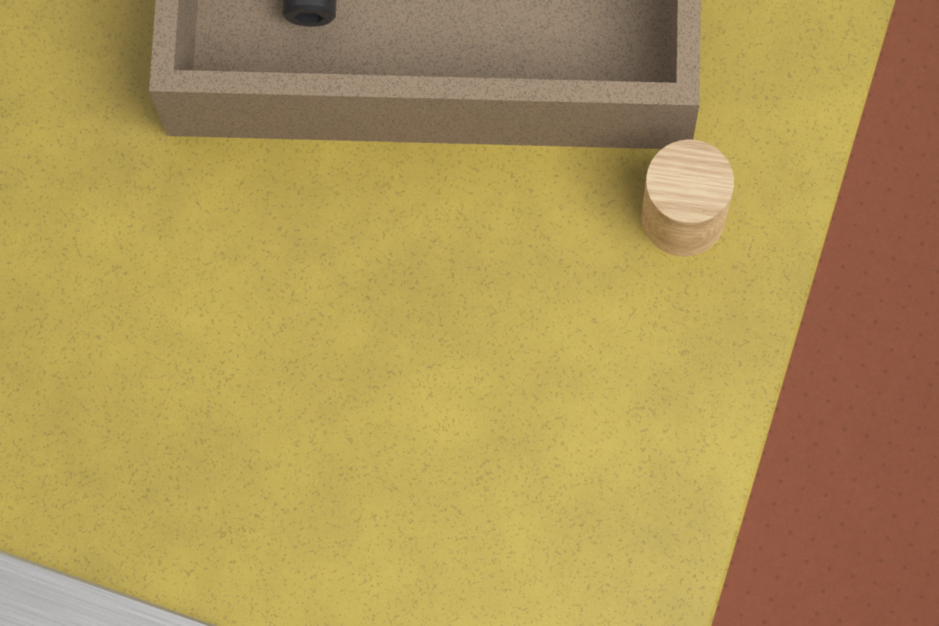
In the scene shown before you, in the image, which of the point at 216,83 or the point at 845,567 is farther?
the point at 845,567

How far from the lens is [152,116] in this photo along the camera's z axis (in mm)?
1497

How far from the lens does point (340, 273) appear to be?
1470 mm

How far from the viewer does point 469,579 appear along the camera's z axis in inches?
55.99

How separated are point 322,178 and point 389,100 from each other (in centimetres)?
8.4

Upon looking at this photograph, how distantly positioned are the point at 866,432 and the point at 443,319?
1014mm

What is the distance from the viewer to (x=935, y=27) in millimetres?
2497

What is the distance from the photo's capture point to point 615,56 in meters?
1.497

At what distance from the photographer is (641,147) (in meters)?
1.483

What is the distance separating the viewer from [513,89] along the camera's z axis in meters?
1.417

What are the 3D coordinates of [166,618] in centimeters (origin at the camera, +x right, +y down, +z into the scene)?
(-16.4, 16.5, 140.8)

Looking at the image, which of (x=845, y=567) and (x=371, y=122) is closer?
(x=371, y=122)

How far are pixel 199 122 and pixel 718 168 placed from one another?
294 millimetres

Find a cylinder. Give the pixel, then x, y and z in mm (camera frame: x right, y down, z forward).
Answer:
[687, 197], at (118, -63, 1409)

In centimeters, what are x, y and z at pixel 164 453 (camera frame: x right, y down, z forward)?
(-16.9, 7.8, 144.5)

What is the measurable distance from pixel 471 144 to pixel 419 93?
0.079 meters

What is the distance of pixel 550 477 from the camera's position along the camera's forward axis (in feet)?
4.711
